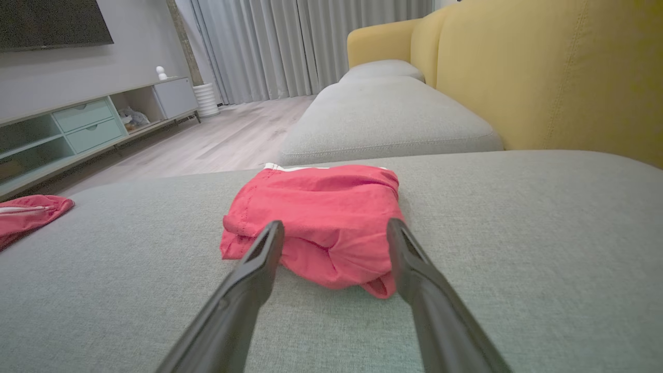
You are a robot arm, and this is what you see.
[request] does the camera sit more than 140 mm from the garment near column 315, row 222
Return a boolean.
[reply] true
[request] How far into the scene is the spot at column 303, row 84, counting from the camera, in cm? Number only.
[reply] 349.9
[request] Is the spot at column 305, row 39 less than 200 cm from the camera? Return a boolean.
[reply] false
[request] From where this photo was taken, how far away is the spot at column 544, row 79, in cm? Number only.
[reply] 47.3
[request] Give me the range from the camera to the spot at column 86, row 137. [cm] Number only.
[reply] 175.4
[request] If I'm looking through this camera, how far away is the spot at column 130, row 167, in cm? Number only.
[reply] 185.5
